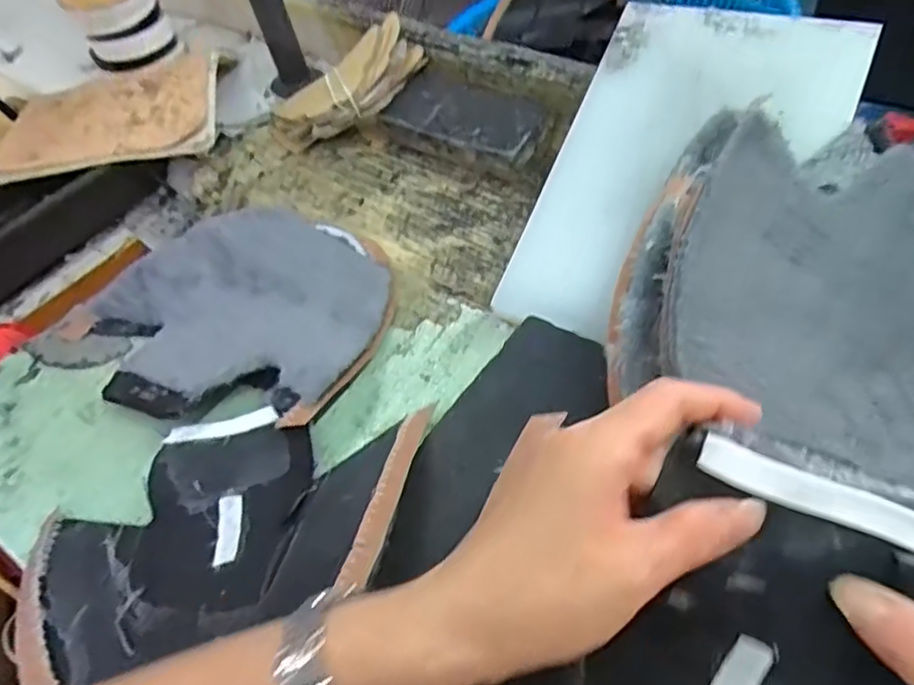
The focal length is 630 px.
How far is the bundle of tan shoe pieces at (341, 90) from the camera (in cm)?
62.4
